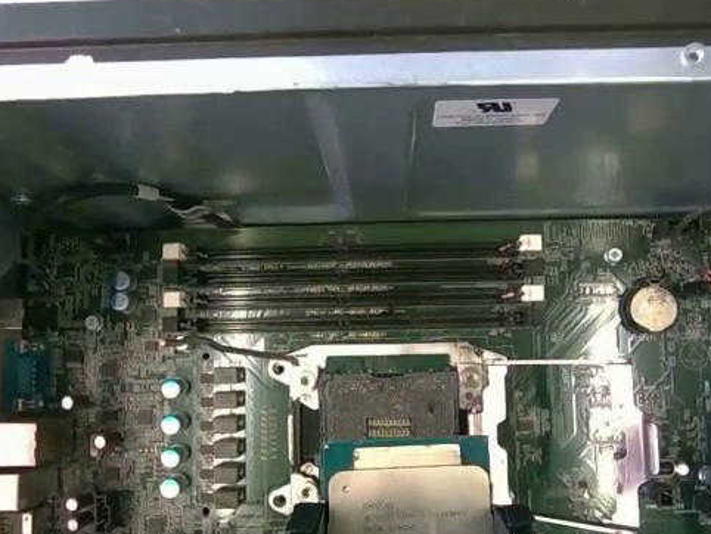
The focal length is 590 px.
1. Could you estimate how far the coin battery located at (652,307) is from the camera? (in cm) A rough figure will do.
24 centimeters
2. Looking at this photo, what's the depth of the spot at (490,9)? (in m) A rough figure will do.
0.11 meters
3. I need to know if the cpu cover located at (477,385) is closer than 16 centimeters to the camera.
Nope
